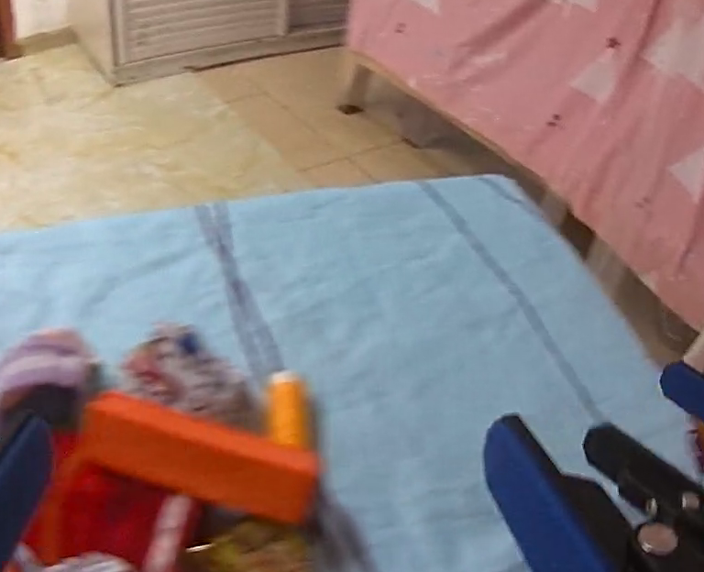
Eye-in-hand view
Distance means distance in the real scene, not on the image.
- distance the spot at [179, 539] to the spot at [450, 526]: 12 centimeters
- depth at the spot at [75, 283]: 29 centimeters
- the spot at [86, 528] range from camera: 19 centimeters
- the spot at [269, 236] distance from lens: 35 centimeters
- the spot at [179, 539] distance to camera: 19 centimeters
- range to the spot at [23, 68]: 200 centimeters
